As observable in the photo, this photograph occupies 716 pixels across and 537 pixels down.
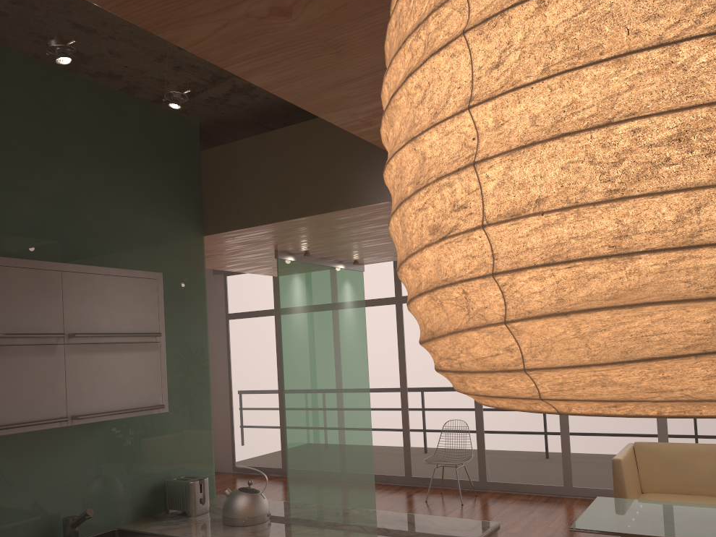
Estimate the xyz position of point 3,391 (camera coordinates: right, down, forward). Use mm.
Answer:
(-1475, 511, 2614)

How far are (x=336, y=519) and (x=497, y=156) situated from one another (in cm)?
333

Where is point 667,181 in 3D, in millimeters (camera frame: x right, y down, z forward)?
(132, -37, 278)

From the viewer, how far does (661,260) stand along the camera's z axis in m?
0.28

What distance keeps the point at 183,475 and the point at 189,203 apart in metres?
1.74

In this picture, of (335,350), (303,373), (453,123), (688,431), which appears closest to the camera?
(453,123)

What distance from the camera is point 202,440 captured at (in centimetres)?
403

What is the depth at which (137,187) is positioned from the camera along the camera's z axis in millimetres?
3860

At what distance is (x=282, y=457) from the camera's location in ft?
30.2

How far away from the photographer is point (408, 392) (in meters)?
8.26

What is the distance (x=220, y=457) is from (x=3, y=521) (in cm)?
720

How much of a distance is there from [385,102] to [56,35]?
2.39 m

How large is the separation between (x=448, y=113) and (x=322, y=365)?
5098 millimetres

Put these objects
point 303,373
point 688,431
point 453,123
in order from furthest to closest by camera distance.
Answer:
point 688,431 > point 303,373 > point 453,123

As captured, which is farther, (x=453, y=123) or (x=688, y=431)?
(x=688, y=431)

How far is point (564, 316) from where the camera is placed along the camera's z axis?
309mm

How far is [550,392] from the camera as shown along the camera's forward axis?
0.34 meters

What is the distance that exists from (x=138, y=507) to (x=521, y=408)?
12.1 ft

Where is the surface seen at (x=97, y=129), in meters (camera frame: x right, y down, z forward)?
(-1.46, -0.78, 3.67)

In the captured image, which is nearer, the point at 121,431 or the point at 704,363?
the point at 704,363

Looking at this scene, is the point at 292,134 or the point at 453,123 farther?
the point at 292,134

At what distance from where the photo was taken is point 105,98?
3.75m

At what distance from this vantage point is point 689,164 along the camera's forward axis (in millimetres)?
275
